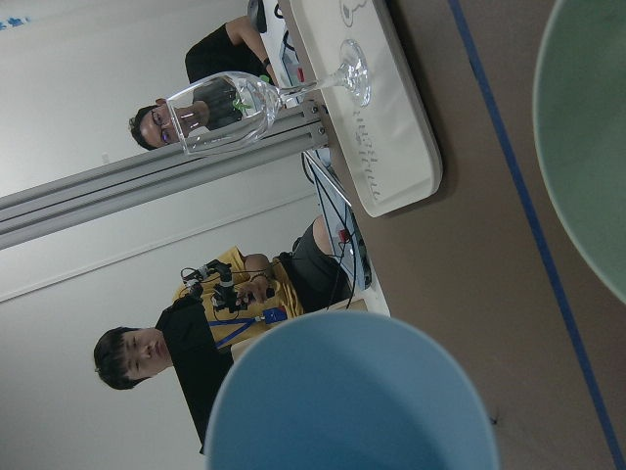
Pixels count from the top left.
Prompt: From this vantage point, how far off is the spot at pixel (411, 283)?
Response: 0.550 m

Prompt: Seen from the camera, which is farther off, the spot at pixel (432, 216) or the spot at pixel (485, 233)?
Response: the spot at pixel (432, 216)

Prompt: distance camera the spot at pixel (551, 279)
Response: 0.297 m

